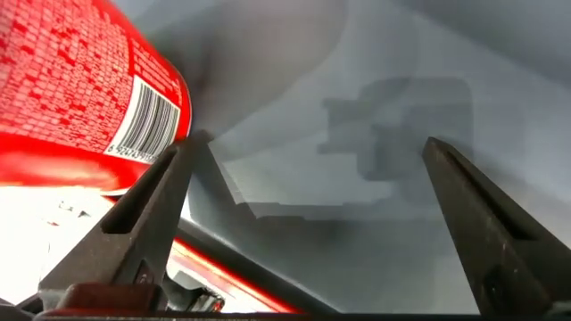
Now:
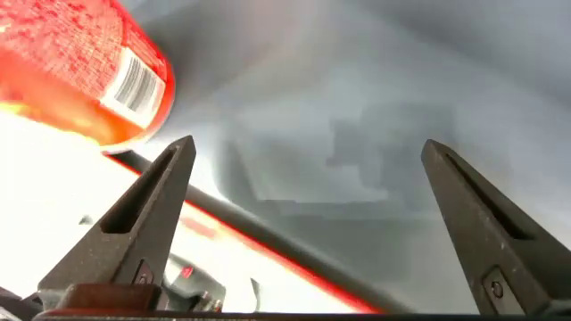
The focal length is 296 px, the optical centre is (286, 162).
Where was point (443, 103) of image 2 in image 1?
[542, 124]
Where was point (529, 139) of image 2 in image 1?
out of view
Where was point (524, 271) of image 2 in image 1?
on the gripper
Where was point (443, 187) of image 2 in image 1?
on the gripper
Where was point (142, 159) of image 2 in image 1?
hidden
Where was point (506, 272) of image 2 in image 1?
on the gripper
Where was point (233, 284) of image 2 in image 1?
out of view
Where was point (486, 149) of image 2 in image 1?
out of view
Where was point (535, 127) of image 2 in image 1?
out of view
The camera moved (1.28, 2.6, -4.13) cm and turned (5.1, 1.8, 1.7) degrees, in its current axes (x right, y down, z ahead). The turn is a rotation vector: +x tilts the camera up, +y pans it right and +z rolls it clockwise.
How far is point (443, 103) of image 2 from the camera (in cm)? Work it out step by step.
Match in image 1: (542, 124)
Lens distortion: small
Corrected for the turn = (542, 124) rotated by (-5.1, -1.8, -1.7) degrees = (523, 144)
Disparity in x = 523 - 443 = 80 px
Pixels from centre = 523 - 286 = 237 px
Depth = (focal length · move right - pixels from centre · move ahead) / disparity = (296 · 1.28 - 237 · (-4.13)) / 80 = (378.88 - (-978.81)) / 80 = 1357.69 / 80 = 17.0 cm
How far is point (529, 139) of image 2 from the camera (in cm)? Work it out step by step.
Match in image 1: out of view, so can't triangulate
Estimated depth ≈ 16.7 cm
